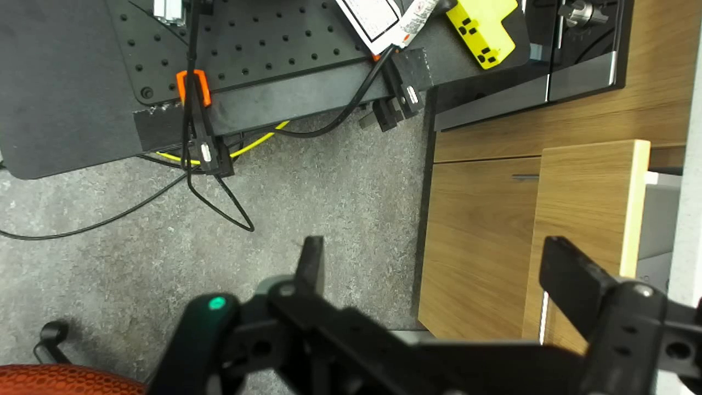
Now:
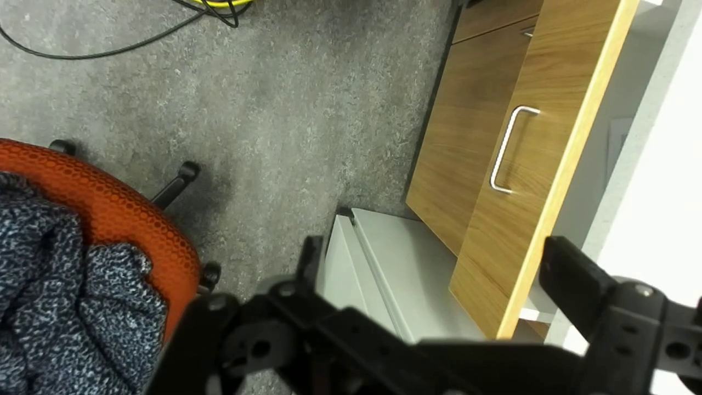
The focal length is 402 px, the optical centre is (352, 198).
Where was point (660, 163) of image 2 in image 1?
out of view
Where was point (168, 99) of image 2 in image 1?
[164, 258]
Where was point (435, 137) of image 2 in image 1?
[438, 255]
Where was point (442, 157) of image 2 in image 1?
[452, 279]
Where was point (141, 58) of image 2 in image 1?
[133, 223]
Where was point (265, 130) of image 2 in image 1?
[265, 269]
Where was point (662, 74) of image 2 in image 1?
[682, 254]
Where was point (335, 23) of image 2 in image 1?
[319, 158]
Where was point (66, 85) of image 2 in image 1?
[56, 263]
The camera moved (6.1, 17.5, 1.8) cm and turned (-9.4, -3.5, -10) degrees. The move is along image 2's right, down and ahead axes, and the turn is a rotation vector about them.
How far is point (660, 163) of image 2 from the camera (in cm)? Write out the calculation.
In image 1: out of view, so can't triangulate
Estimated depth ≈ 39.2 cm
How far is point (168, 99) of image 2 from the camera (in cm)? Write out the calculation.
In image 1: (164, 258)
Lens distortion: small
With the camera's turn undone = (164, 258) rotated by (9.4, 3.5, 10) degrees = (192, 161)
Disparity in y = 161 - 99 = 62 px
Pixels from centre = 161 - 198 = -37 px
Depth = (focal length * move down - pixels from centre * move ahead) / disparity = (402 * 17.5 - (-37) * 1.8) / 62 = (7035 - (-66.6)) / 62 = 7101.6 / 62 = 114.5 cm
